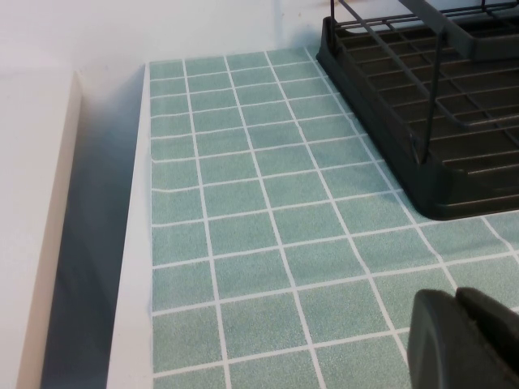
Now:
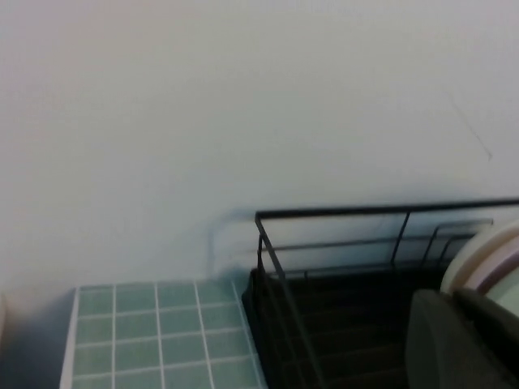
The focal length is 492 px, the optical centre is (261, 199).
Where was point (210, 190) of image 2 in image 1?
out of view
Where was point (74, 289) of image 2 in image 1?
[143, 65]
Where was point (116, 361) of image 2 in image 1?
[192, 104]
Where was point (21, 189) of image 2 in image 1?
out of view
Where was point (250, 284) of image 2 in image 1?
[324, 38]
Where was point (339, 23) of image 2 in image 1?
out of view
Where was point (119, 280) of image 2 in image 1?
[187, 53]
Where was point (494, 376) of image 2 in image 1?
on the gripper
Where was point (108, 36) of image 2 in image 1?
out of view
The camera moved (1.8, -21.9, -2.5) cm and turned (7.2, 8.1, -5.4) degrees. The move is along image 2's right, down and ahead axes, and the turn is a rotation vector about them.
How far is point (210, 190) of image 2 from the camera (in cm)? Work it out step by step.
In image 1: out of view, so can't triangulate
Estimated depth ≈ 57.6 cm
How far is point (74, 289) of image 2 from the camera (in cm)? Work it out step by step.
In image 1: (143, 65)
Lens distortion: small
Corrected for the turn = (143, 65) rotated by (-7.2, -8.1, 5.4) degrees = (82, 111)
Disparity in y = 111 − 289 = -178 px
Pixels from centre = 111 − 199 = -88 px
Depth = (focal length × move down − pixels from centre × move ahead) / disparity = (492 × (-21.9) − (-88) × (-2.5)) / (-178) = (-10774.8 − 220) / (-178) = -10994.8 / (-178) = 61.8 cm
